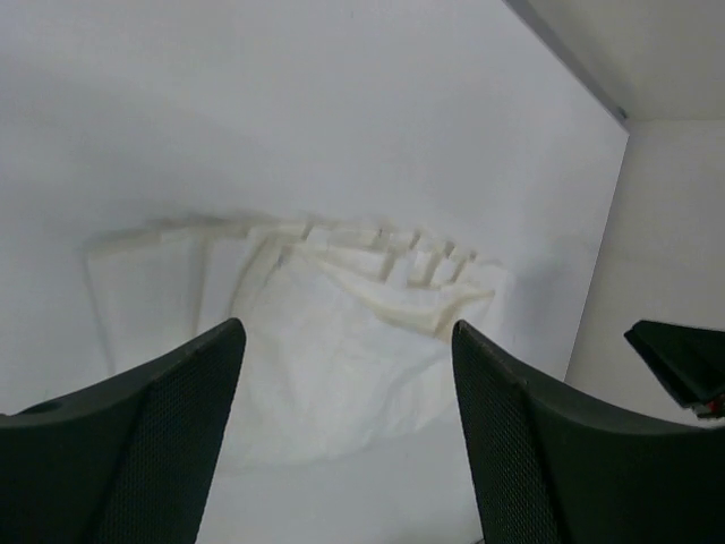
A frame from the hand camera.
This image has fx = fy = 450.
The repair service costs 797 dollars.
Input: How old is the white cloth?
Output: The photo doesn't show how old the cloth is.
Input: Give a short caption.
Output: A gripper reaches over a crumpled pale fabric item lying on a plain white surface.
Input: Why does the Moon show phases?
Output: As the Moon orbits Earth, we see different amounts of its sunlit half.
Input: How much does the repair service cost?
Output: The repair service costs 797 dollars.
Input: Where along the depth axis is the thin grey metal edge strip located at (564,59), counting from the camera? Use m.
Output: Around 0.540 m
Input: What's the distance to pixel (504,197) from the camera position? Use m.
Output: Around 0.517 m
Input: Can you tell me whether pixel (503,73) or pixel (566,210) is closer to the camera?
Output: Pixel (503,73)
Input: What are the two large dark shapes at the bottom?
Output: The gripper's fingers
